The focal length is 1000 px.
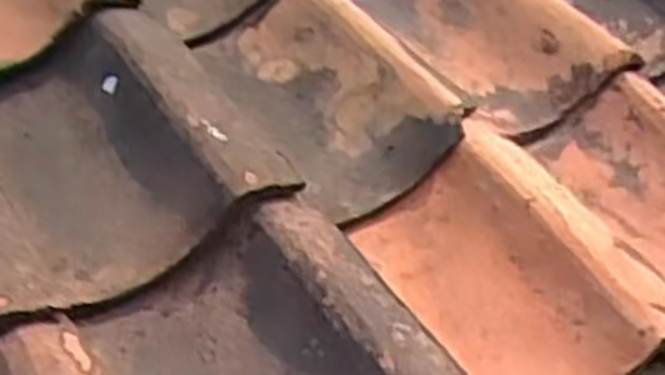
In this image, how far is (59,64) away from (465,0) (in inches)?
15.80

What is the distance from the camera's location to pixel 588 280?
0.746 m

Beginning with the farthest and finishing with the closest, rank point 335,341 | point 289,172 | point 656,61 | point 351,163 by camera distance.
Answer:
point 656,61 → point 351,163 → point 289,172 → point 335,341

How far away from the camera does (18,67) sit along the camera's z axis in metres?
0.851

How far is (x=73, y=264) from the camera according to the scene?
72.6 cm

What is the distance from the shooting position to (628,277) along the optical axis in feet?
2.454

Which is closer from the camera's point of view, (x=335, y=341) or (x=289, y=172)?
(x=335, y=341)

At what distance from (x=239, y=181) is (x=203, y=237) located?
0.163 feet

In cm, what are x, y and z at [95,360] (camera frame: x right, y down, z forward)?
(-15.7, 11.5, 66.0)

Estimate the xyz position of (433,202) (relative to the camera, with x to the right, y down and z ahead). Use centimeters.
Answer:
(8.2, 1.2, 81.5)

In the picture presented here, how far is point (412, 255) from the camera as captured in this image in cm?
79.3

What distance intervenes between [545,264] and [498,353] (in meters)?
0.080

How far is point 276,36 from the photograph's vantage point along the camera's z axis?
3.068 feet

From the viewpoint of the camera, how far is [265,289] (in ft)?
2.329

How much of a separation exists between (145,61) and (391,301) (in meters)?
0.294

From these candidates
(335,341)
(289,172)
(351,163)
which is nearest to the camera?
(335,341)

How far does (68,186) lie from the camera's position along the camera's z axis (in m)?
0.788

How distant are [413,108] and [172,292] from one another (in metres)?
0.274

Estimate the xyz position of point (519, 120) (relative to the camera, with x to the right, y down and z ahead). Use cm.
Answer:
(16.9, -6.0, 90.2)

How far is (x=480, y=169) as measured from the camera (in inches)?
32.15

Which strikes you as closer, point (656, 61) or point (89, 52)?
point (89, 52)

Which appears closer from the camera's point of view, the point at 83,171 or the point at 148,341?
the point at 148,341

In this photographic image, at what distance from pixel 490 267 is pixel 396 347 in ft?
0.431
